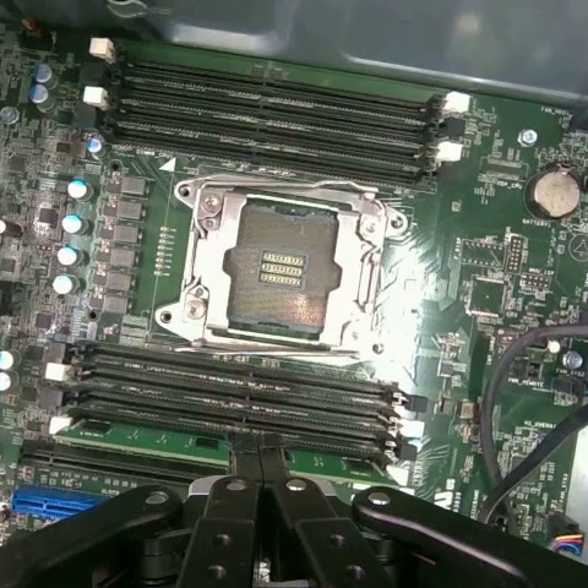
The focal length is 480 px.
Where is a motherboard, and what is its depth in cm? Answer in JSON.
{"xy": [211, 245], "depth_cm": 20.8}
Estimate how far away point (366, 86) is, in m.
0.211
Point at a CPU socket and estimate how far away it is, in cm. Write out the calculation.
Position in the image: (284, 256)
Opposite edges: (276, 352), (288, 183)
Size in the image = √((288 - 276)² + (352 - 183)²) = 169 px
True size ≈ 7.4 cm
Distance = focal length × true size / size in the image = 480 × 7.4 / 169 = 21.0 cm
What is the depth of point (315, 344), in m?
0.211
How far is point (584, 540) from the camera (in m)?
0.216
